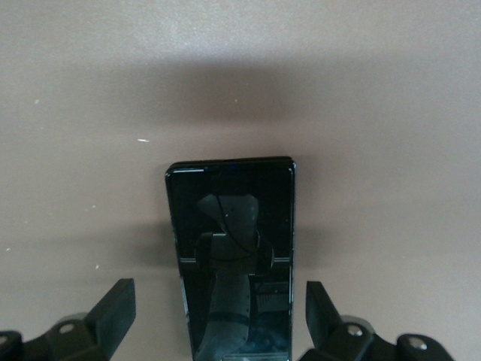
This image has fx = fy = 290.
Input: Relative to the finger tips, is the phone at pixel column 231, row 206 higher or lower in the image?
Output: higher
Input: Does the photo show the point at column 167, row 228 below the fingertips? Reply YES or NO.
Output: NO
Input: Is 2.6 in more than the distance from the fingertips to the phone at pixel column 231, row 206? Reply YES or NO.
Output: YES
